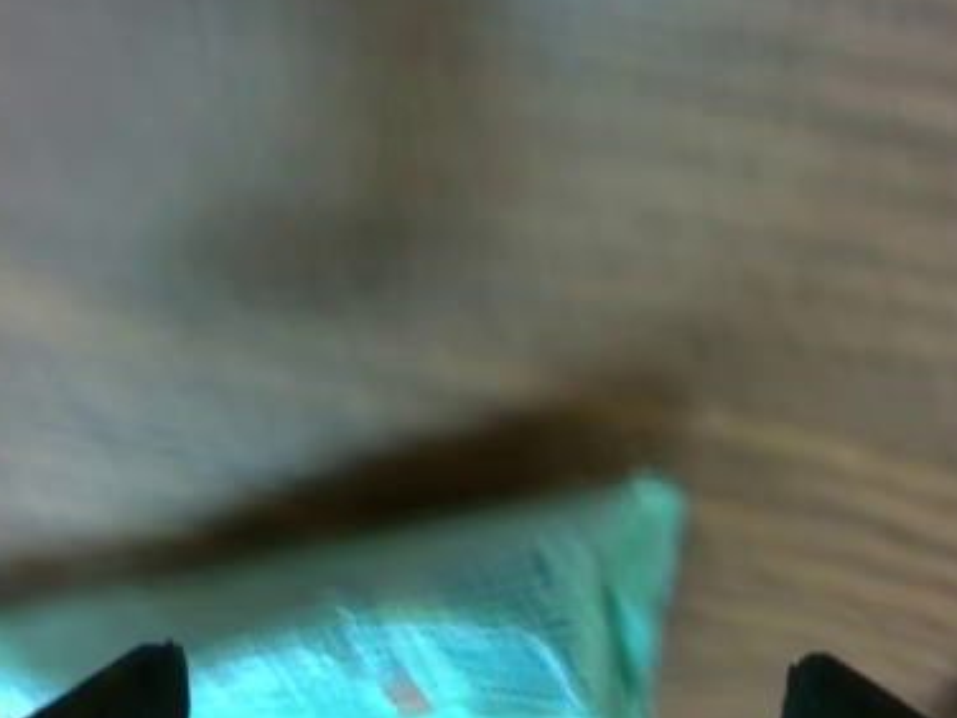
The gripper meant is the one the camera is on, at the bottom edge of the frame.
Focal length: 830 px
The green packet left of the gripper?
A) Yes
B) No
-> A)
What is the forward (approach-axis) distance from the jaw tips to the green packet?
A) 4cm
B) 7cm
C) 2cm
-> A)
